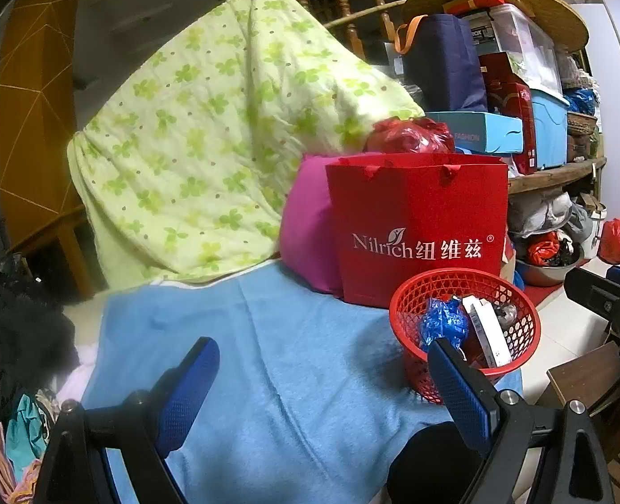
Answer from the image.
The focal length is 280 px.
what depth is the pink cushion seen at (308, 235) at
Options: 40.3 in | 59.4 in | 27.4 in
27.4 in

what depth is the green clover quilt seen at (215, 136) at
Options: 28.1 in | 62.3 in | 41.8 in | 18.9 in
41.8 in

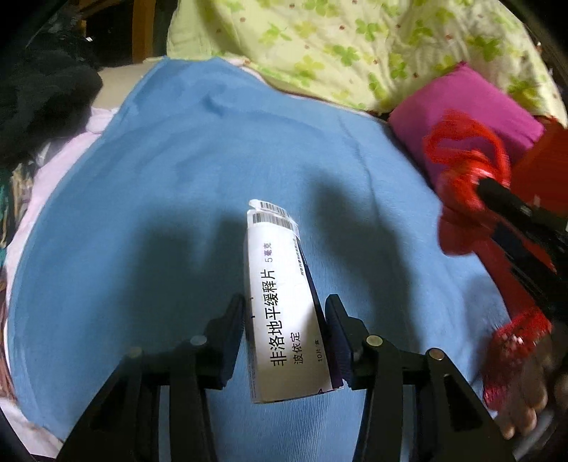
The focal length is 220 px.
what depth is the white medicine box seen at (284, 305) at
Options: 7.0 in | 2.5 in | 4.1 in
4.1 in

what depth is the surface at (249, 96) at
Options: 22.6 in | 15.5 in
15.5 in

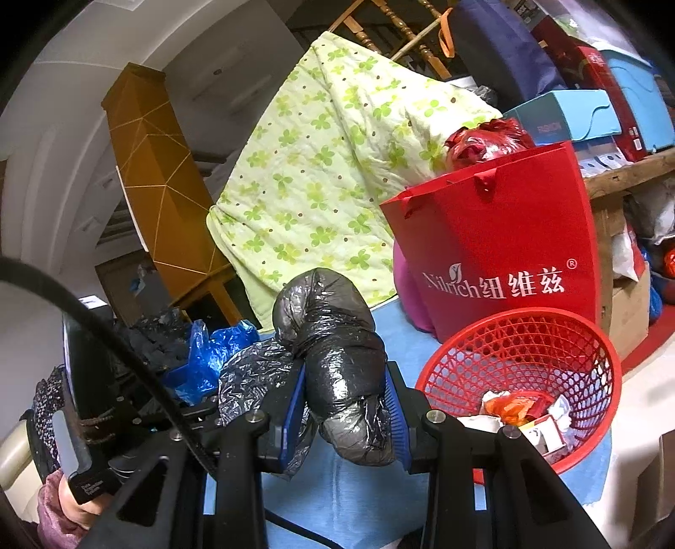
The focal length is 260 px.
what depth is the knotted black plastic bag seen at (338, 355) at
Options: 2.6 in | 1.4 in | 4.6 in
4.6 in

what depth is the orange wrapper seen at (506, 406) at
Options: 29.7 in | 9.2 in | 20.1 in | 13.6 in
9.2 in

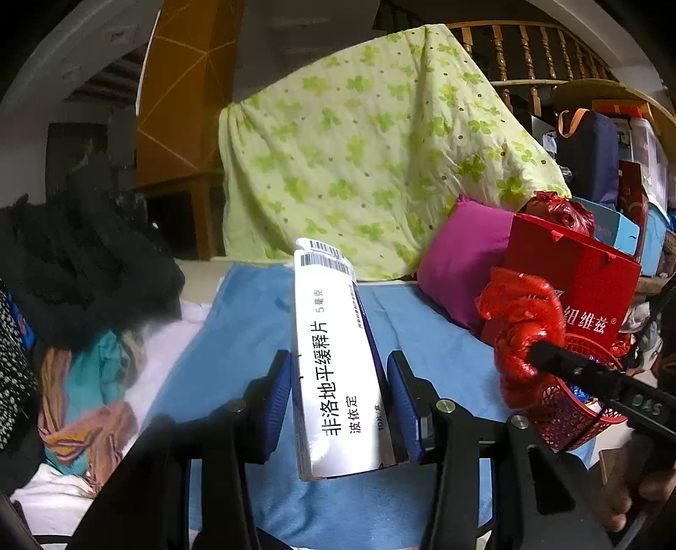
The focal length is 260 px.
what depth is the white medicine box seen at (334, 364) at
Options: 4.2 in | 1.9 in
4.2 in

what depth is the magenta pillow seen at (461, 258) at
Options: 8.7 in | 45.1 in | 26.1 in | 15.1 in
26.1 in

